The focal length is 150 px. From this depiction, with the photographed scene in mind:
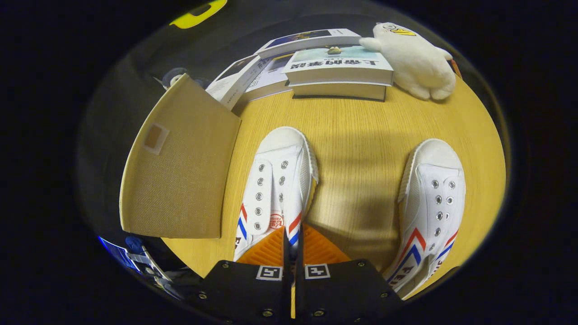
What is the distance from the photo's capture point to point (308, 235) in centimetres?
11.6

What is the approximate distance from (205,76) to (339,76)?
2.649 ft

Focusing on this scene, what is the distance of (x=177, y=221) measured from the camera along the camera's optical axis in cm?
14.0

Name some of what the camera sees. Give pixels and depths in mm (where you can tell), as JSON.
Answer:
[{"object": "wooden table", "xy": [356, 135], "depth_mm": 191}, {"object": "tan storage box", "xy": [180, 172], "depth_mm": 157}, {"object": "white plush toy", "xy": [413, 58]}]

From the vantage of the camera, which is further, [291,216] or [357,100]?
[357,100]

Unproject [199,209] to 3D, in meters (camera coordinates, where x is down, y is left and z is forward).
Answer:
(0.072, 0.143, 0.185)

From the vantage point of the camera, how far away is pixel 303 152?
0.145m

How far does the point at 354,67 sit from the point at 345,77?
0.028 meters

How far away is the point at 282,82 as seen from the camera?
25.2 centimetres

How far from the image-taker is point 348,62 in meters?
0.150

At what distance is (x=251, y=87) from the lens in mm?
282

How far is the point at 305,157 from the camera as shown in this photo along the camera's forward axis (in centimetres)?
14.4

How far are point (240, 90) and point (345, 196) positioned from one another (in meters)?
0.319

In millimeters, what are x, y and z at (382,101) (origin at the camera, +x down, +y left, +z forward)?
(-126, -145, 187)

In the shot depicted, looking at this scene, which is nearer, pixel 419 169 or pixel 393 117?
pixel 419 169

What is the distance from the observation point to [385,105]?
186 millimetres

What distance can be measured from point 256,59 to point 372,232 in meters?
0.494

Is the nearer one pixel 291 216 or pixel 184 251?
pixel 291 216
